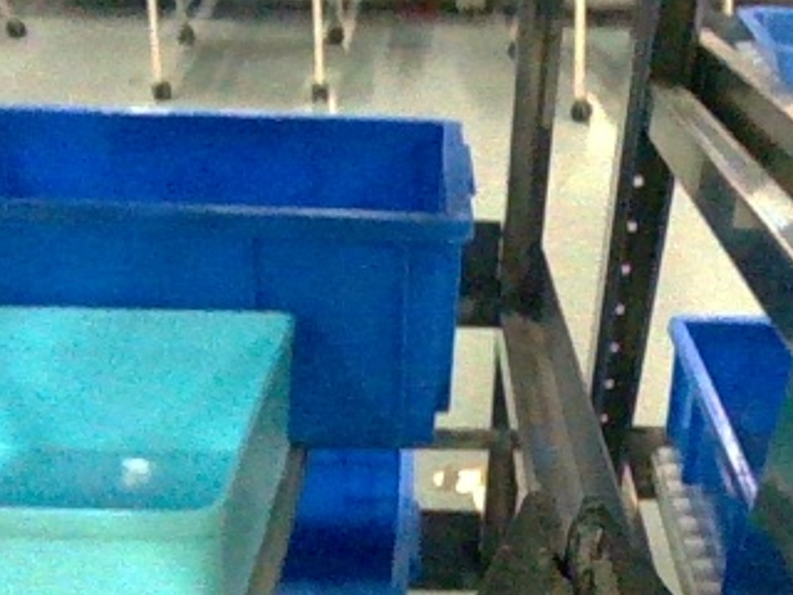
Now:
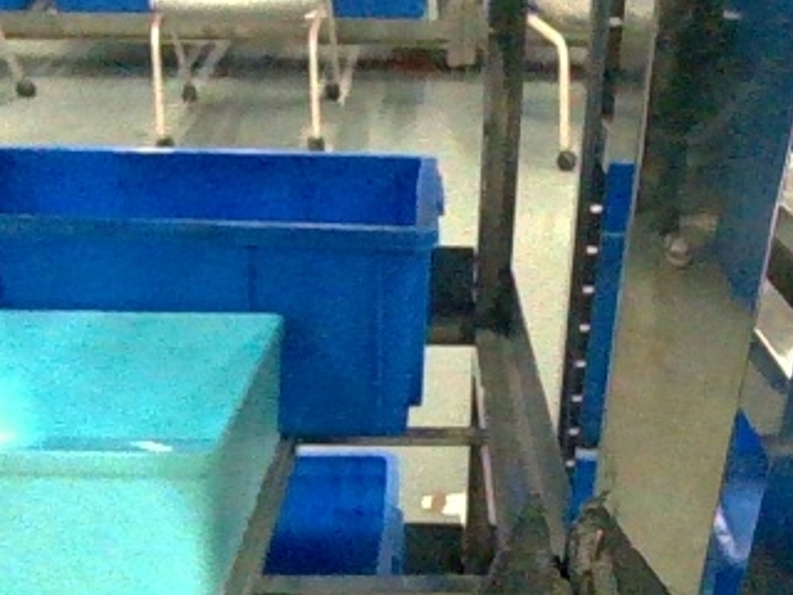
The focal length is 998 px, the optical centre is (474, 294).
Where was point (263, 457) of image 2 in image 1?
[273, 474]
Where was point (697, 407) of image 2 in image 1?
out of view
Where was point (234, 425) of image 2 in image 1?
[240, 464]
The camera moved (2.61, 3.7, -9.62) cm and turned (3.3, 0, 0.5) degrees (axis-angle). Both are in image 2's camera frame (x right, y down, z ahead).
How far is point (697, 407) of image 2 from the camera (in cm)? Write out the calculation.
Match in image 1: out of view, so can't triangulate
Estimated depth ≈ 27.2 cm
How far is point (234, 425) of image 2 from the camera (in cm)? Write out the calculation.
Match in image 1: (240, 464)
Lens distortion: small
With the camera's turn undone = (240, 464) rotated by (-3.3, 0, -0.5) degrees = (239, 526)
Shift in y = 526 − 425 = 101 px
Pixels from centre = 526 − 294 = 232 px
Depth = (focal length × move down − pixels from centre × move ahead) / shift = (998 × 3.7 − 232 × (-9.62)) / 101 = (3692.6 − (-2231.84)) / 101 = 5924.44 / 101 = 58.7 cm
